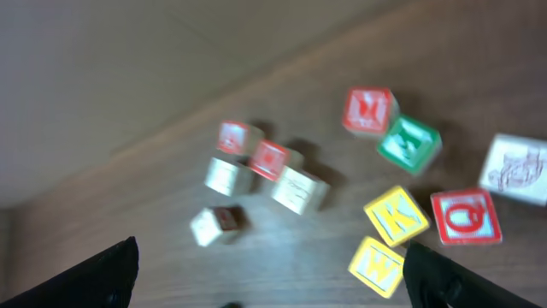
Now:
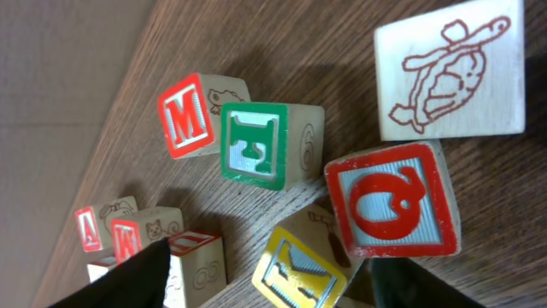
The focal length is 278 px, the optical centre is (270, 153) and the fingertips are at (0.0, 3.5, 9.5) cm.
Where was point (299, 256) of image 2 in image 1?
[403, 206]
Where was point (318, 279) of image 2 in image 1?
[408, 220]
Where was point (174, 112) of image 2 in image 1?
[360, 101]
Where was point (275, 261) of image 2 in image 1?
[386, 203]
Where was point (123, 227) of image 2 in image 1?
[274, 149]
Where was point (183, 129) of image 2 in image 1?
[360, 112]
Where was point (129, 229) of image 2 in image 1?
[280, 152]
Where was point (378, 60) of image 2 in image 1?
[493, 147]
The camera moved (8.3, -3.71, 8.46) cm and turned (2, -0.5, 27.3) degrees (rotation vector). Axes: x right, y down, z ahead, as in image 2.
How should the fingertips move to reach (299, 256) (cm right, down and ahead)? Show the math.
In image 1: (403, 206)
Lens distortion: small
Without the rotation = (403, 206) rotated by (-2, 0.5, -27.3) degrees = (418, 148)
Shift in x = 418 - 299 = 119 px
Pixels from centre = 418 - 270 = 148 px
Depth = (focal length * move right - pixels from centre * move ahead) / shift = (278 * 8.3 - 148 * 8.46) / 119 = (2307.4 - 1252.08) / 119 = 1055.32 / 119 = 8.9 cm
Right of the camera = (x - centre x) * depth / focal length = (299 - 270) * 8.9 / 278 = 0.9 cm
Down from the camera = (y - centre y) * depth / focal length = (256 - 153) * 8.9 / 278 = 3.3 cm
Offset = (right, down, depth) - fingertips = (0.9, 3.3, 8.9) - (0.0, 3.5, 9.5) = (0.9, -0.2, -0.6) cm
Between the fingers? yes
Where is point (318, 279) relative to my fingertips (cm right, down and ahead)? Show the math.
In image 1: (408, 220)
Lens distortion: small
Without the rotation = (408, 220) rotated by (-2, 0.5, -27.3) degrees = (429, 158)
Shift in y = 158 - 279 = -121 px
Pixels from centre = 158 - 153 = 5 px
Depth = (focal length * move down - pixels from centre * move ahead) / shift = (278 * (-3.71) - 5 * 8.46) / (-121) = (-1031.38 - 42.3) / (-121) = -1073.68 / (-121) = 8.9 cm
Right of the camera = (x - centre x) * depth / focal length = (318 - 270) * 8.9 / 278 = 1.5 cm
Down from the camera = (y - centre y) * depth / focal length = (279 - 153) * 8.9 / 278 = 4.0 cm
Offset = (right, down, depth) - fingertips = (1.5, 4.0, 8.9) - (0.0, 3.5, 9.5) = (1.5, 0.5, -0.6) cm
Between the fingers? yes
